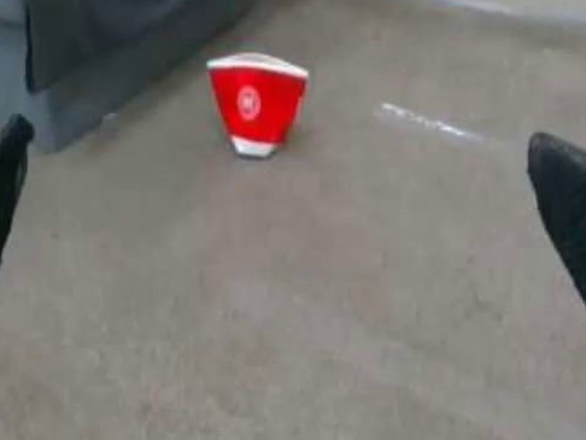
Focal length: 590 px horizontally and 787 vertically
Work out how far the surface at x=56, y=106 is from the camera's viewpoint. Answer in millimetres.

about 856 millimetres

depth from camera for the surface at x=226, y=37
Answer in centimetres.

about 119.0 centimetres

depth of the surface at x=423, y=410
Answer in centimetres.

about 58.9 centimetres

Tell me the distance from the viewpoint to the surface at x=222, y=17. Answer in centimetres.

about 118.6 centimetres

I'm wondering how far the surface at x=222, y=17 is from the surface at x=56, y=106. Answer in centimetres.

about 43.4 centimetres

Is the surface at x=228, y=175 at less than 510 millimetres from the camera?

no

